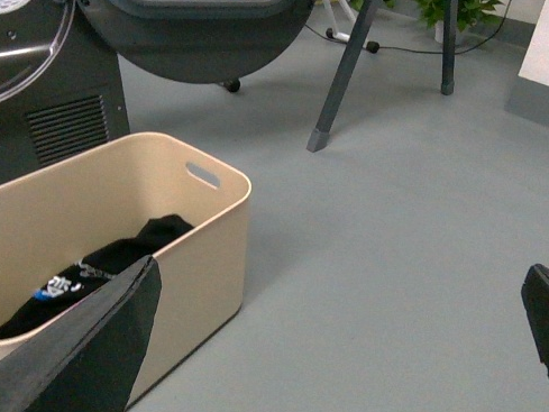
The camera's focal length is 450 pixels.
Query: Need to know the nearer one: point (143, 341) or point (81, 18).
Result: point (143, 341)
Query: From the camera, how far is point (63, 3)? (in meters)
Result: 0.855 m
Query: Would point (198, 332) be farther from the viewpoint than point (327, 258)? (Y/N)
Result: N
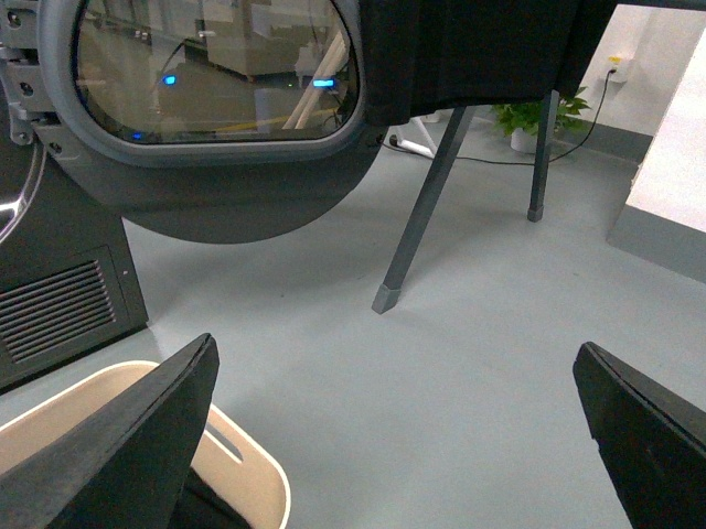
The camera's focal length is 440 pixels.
Query: Need to know the nearer one: point (693, 419) or the dryer @ (67, 309).
Result: point (693, 419)
Query: From the camera, how far is point (557, 63)? (in meters)
Result: 0.757 m
Query: Would point (30, 471) be farther from the viewpoint than point (359, 20)? (Y/N)
Result: N
